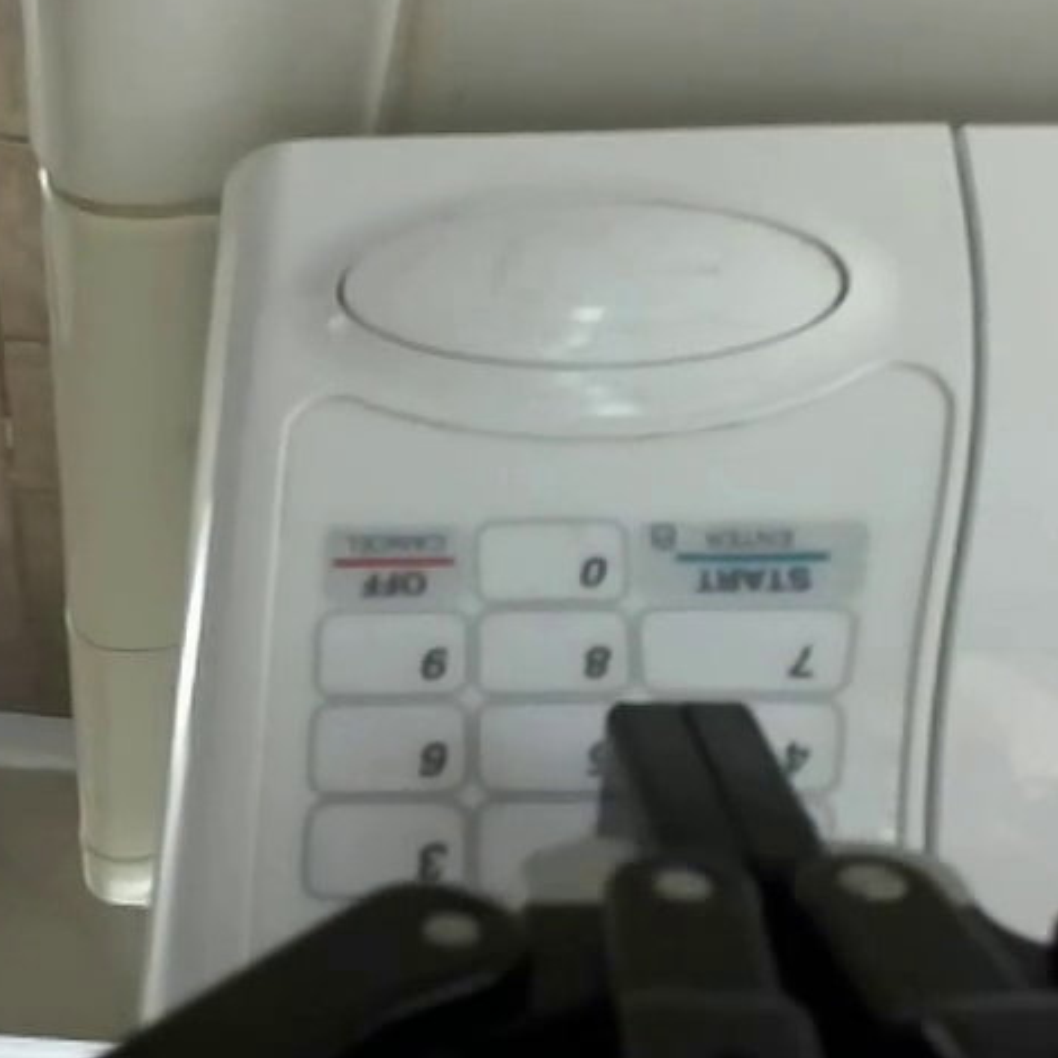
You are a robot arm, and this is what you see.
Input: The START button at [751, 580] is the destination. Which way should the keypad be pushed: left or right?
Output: Right
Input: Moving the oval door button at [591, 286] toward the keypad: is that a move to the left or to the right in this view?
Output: Left
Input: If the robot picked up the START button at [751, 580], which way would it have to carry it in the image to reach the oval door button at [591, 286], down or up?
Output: Up
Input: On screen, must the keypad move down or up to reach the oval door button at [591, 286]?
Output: Up
